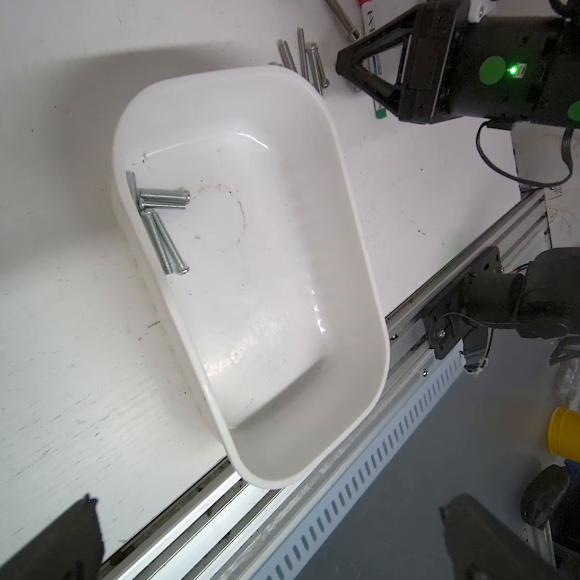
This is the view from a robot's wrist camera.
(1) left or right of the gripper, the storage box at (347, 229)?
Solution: right
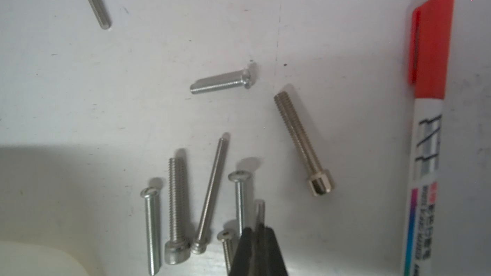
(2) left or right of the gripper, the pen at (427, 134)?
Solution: right
